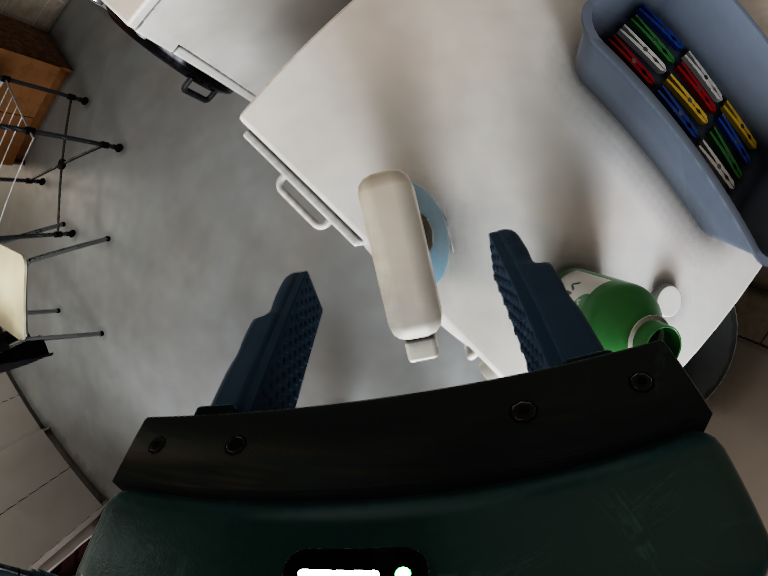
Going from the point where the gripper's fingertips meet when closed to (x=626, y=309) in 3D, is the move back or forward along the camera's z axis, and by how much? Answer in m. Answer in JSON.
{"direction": "forward", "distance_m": 0.085}

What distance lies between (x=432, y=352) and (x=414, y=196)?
6.9 centimetres

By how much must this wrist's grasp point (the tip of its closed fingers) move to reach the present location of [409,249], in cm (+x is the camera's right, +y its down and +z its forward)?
(0.4, -1.0, 0.8)

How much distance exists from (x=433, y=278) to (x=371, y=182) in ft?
0.16

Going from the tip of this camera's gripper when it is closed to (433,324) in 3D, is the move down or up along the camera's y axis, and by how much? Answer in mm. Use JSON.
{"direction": "down", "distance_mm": 21}

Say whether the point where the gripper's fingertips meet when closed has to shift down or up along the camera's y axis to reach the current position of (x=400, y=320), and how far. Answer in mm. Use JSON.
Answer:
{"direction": "down", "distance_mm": 19}

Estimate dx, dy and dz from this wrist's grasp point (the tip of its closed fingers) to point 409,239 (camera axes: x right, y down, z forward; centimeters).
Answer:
(0.4, -1.4, 0.8)

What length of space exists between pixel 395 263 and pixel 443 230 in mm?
130

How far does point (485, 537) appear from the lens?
4.0 centimetres

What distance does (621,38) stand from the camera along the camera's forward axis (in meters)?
0.33

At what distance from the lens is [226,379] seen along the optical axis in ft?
0.34

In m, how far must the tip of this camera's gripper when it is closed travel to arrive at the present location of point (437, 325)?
0.03

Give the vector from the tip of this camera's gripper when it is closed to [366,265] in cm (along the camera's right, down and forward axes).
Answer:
(-6.4, -6.8, 112.5)

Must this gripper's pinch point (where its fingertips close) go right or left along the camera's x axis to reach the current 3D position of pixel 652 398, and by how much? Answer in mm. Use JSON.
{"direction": "right", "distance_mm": 35}

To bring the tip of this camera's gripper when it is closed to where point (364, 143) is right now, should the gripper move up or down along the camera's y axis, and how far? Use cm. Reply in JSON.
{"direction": "up", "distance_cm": 14.7}

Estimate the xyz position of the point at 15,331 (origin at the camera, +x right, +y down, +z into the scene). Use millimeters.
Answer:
(-1420, 168, 1032)

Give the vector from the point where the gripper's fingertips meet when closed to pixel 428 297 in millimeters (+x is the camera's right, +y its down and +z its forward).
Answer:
(12, 10, 11)

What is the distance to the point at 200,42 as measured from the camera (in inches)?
22.48

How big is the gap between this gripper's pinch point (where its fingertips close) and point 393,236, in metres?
0.02

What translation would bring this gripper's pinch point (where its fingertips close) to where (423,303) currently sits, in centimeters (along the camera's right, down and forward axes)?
(1.0, 1.2, 1.1)
